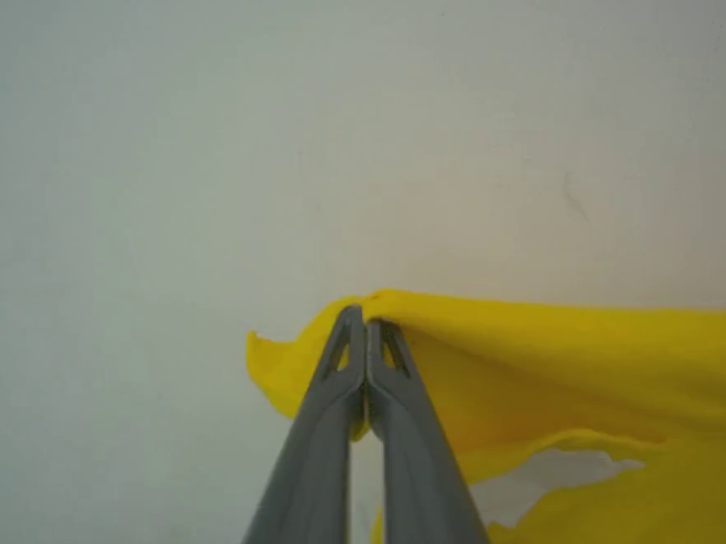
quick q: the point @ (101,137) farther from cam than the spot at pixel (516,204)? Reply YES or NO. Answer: YES
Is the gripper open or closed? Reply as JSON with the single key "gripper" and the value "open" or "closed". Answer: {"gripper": "closed"}
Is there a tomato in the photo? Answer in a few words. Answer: No, there's no tomato.
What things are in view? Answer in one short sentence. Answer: A piece of yellow cloth, grey gripper fingers and a plain pale surface are in view.
